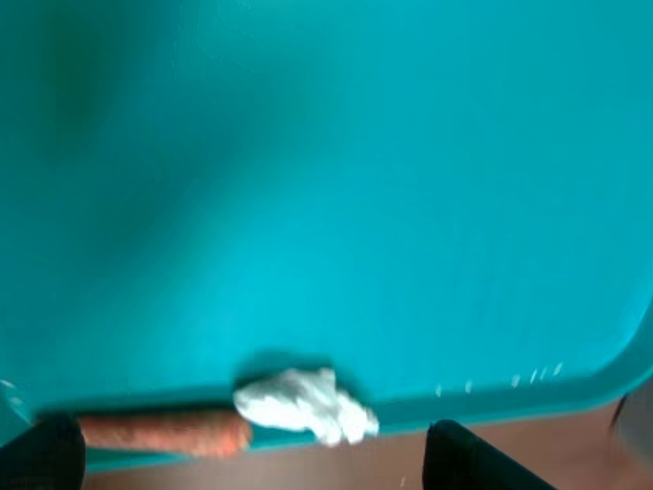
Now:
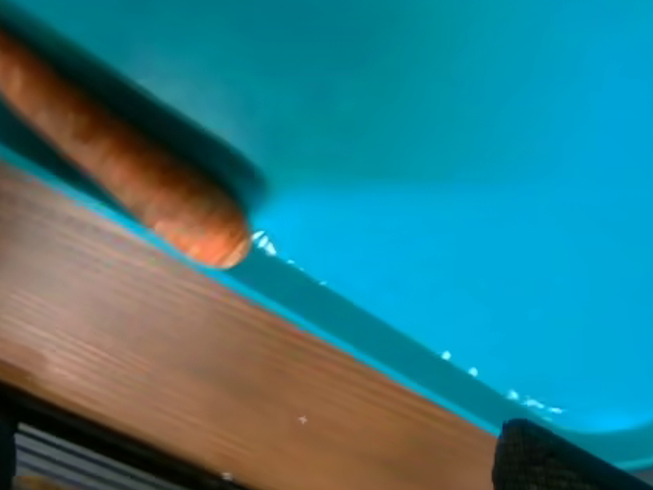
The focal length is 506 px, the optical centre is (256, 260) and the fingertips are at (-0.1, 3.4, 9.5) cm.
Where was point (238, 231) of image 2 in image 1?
[234, 423]
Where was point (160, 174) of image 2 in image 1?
[173, 428]
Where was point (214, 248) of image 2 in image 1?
[228, 442]
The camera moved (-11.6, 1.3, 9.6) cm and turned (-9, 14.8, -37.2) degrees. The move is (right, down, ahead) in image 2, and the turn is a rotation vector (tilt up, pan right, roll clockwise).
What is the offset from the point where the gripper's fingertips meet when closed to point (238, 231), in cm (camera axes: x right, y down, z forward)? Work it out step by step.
Match in image 1: (234, 423)
Lens distortion: small
Without the rotation = (234, 423) rotated by (9, -14.8, 37.2) degrees = (36, 262)
Shift in x = 36 - 238 = -202 px
Pixels from centre = 36 - 256 = -220 px
Depth = (focal length * move right - pixels from centre * move ahead) / shift = (506 * (-11.6) - (-220) * 9.6) / (-202) = (-5869.6 - (-2112)) / (-202) = -3757.6 / (-202) = 18.6 cm
Right of the camera = (x - centre x) * depth / focal length = (238 - 256) * 18.6 / 506 = -0.7 cm
Down from the camera = (y - centre y) * depth / focal length = (231 - 260) * 18.6 / 506 = -1.1 cm
Offset = (right, down, depth) - fingertips = (-0.7, -1.1, 18.6) - (-0.1, 3.4, 9.5) = (-0.6, -4.5, 9.1) cm
Would the fingertips close on that exact spot? no
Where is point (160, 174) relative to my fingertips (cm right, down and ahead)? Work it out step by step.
Match in image 1: (173, 428)
Lens distortion: small
Without the rotation = (173, 428) rotated by (9, -14.8, 37.2) degrees = (-25, 229)
Shift in x = -25 - 160 = -185 px
Pixels from centre = -25 - 256 = -281 px
Depth = (focal length * move right - pixels from centre * move ahead) / shift = (506 * (-11.6) - (-281) * 9.6) / (-185) = (-5869.6 - (-2697.6)) / (-185) = -3172 / (-185) = 17.1 cm
Right of the camera = (x - centre x) * depth / focal length = (160 - 256) * 17.1 / 506 = -3.2 cm
Down from the camera = (y - centre y) * depth / focal length = (174 - 260) * 17.1 / 506 = -2.9 cm
Offset = (right, down, depth) - fingertips = (-3.2, -2.9, 17.1) - (-0.1, 3.4, 9.5) = (-3.1, -6.3, 7.6) cm
Would the fingertips close on that exact spot? no
